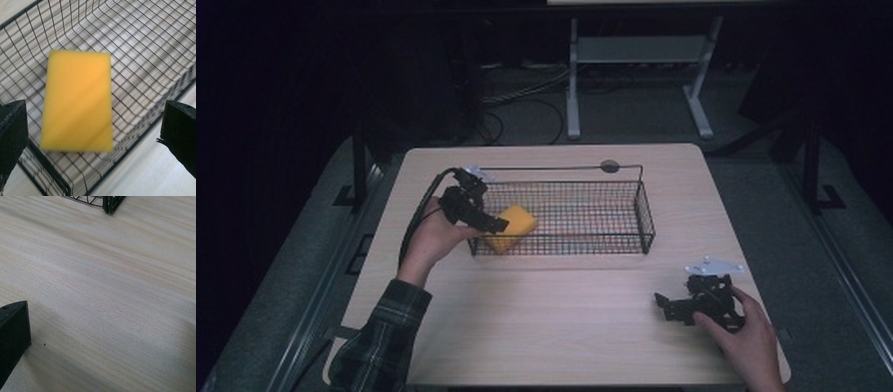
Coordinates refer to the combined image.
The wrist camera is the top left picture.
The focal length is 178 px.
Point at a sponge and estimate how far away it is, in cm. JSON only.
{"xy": [77, 101], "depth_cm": 17.8}
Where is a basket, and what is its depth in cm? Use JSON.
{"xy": [158, 49], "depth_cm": 23.3}
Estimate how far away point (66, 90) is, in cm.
18.1
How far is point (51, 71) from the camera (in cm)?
18.8
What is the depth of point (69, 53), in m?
0.195
